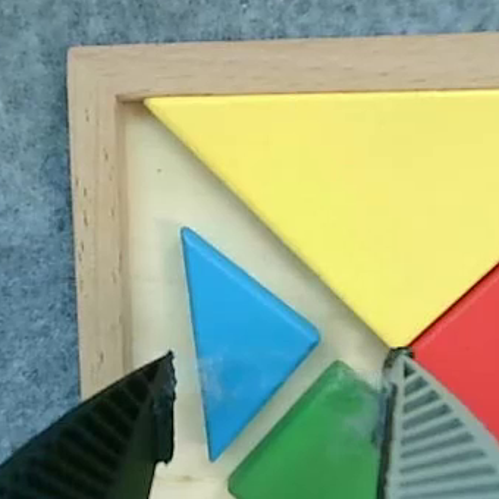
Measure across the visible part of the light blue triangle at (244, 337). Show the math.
Real size ~ 2.4 cm
Opposite edges: (195, 344), (315, 329)
Size in pixels = sqrt((315 - 195)**2 + (344 - 329)**2) = 121 px
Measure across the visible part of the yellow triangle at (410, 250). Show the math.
Real size ~ 4.6 cm
Opposite edges: (407, 93), (413, 338)
Size in pixels = sqrt((413 - 407)**2 + (338 - 93)**2) = 245 px
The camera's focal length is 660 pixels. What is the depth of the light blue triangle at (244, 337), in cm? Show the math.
Depth = focal length * real size / size in pixels = 660 * 2.4 / 121 = 13.1 cm
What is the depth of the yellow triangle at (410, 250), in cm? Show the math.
Depth = focal length * real size / size in pixels = 660 * 4.6 / 245 = 12.4 cm
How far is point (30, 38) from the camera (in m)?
0.135
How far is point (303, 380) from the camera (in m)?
0.139
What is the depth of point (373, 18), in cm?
12.9
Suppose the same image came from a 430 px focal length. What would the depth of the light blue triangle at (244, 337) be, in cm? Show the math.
Depth = focal length * real size / size in pixels = 430 * 2.4 / 121 = 8.5 cm
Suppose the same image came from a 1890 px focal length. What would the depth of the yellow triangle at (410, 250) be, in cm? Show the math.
Depth = focal length * real size / size in pixels = 1890 * 4.6 / 245 = 35.5 cm
